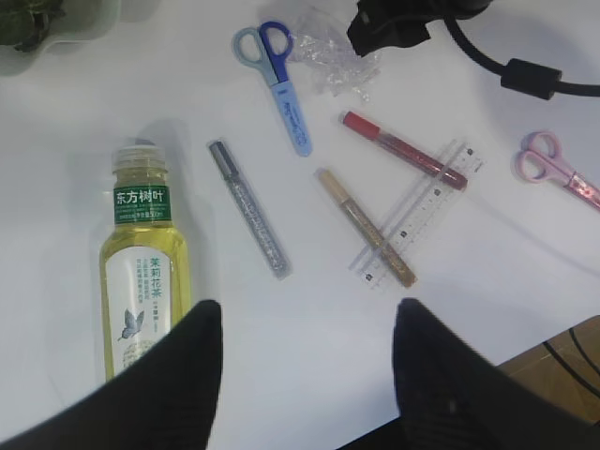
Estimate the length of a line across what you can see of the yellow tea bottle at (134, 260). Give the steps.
Actual size: about 6.4 cm
Edges: (100, 262), (189, 258)
Size in the image = sqrt((189 - 100)^2 + (262 - 258)^2) = 89 px
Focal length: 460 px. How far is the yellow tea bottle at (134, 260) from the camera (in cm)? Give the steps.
Distance = focal length * actual size / size in the image = 460 * 6.4 / 89 = 33.1 cm
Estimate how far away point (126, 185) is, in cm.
34.5
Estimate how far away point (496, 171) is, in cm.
44.1
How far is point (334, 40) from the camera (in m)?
0.424
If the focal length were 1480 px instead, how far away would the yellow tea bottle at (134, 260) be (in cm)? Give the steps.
Distance = focal length * actual size / size in the image = 1480 * 6.4 / 89 = 106.4 cm
